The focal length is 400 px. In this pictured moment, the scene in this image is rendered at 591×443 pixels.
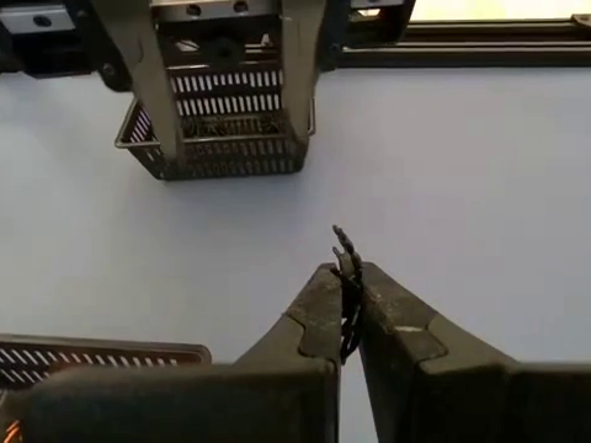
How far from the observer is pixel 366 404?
226 mm

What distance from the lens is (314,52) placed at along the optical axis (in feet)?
0.52

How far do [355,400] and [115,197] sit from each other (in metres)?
0.26

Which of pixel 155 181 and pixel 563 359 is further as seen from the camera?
pixel 155 181

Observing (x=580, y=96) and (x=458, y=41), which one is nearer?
(x=580, y=96)

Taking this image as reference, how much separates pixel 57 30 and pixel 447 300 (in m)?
0.26

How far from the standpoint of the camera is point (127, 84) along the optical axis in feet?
0.57

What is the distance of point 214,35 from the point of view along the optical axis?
18.0 centimetres

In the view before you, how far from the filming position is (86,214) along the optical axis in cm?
33.7

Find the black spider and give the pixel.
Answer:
(351, 260)

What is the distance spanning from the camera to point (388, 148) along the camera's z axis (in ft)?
1.17

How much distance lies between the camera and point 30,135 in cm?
41.3

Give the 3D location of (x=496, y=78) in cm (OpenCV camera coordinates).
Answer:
(21.2, -15.1, 41.2)

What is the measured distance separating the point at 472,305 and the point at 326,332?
0.22 m

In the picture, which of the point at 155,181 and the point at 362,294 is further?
the point at 155,181

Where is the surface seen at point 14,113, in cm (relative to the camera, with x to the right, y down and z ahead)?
(-30.7, -11.8, 44.1)

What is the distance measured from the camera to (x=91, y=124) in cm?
41.7

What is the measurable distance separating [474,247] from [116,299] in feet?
0.85
